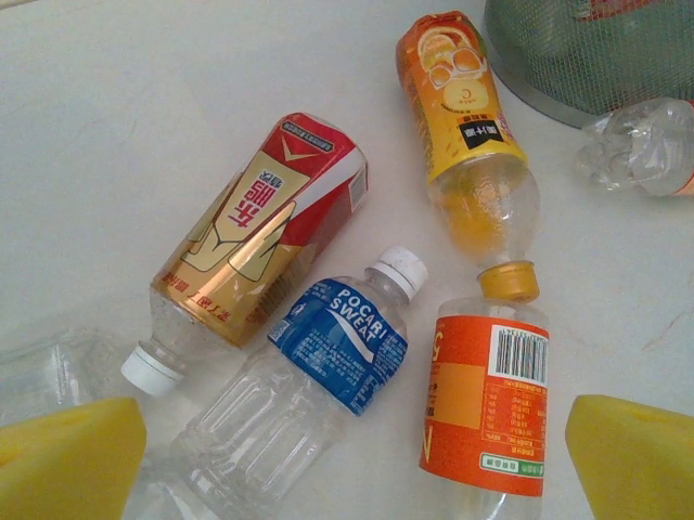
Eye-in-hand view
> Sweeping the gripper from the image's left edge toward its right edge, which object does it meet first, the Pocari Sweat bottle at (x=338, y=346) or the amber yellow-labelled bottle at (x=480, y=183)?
the Pocari Sweat bottle
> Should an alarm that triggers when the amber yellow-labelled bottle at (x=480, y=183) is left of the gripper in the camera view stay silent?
yes
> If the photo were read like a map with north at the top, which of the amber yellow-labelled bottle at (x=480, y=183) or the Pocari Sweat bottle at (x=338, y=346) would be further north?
the amber yellow-labelled bottle
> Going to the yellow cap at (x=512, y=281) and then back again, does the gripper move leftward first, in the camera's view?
no
